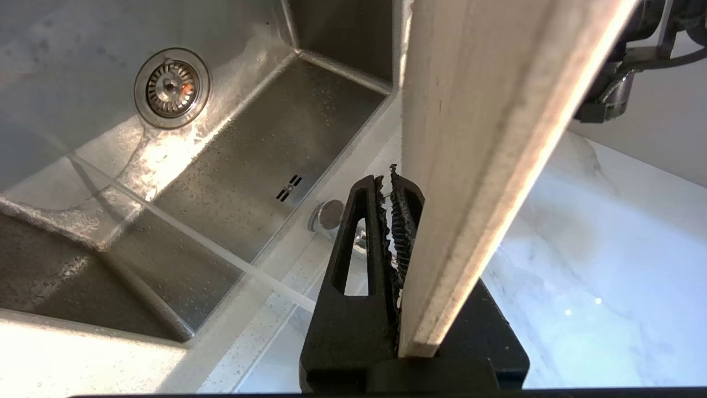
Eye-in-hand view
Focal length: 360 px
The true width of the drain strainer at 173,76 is 108 mm.
